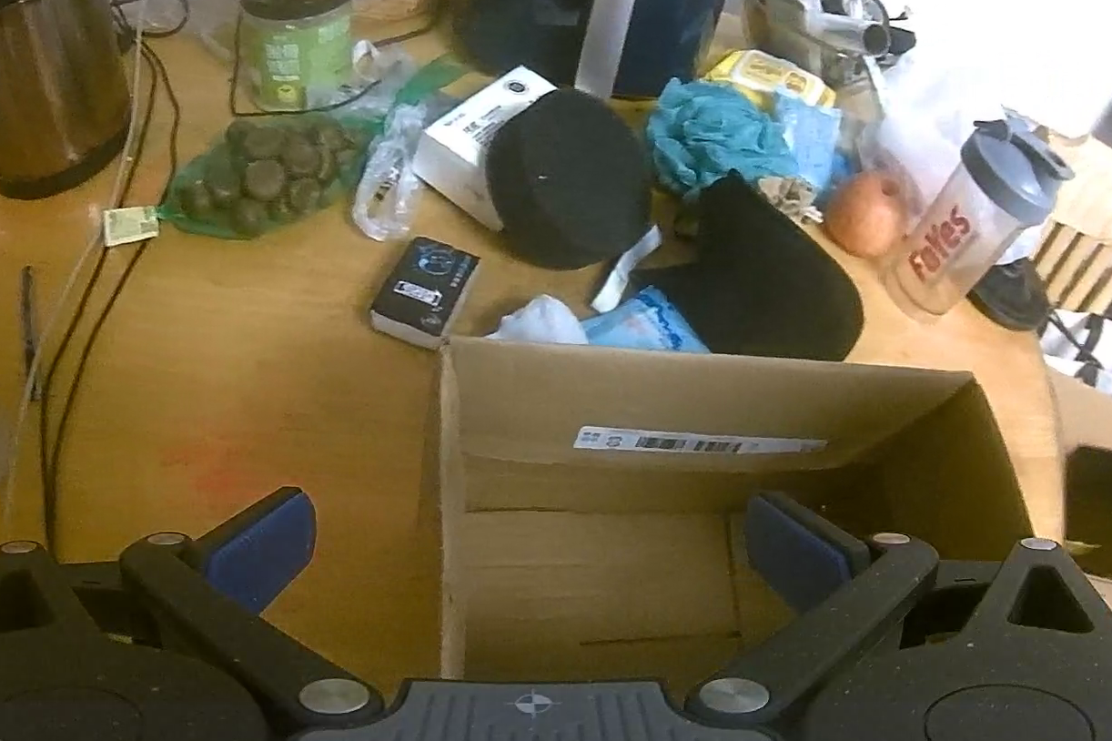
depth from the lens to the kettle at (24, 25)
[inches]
13.9 in, roughly.
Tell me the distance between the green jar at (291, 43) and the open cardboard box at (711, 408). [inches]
roughly 17.3 in
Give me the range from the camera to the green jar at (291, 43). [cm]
Around 49.3 cm.
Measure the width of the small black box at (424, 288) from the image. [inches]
roughly 2.1 in
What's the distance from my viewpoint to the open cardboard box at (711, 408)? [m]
That's 0.287 m.
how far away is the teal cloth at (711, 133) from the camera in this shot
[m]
Approximately 0.502 m.
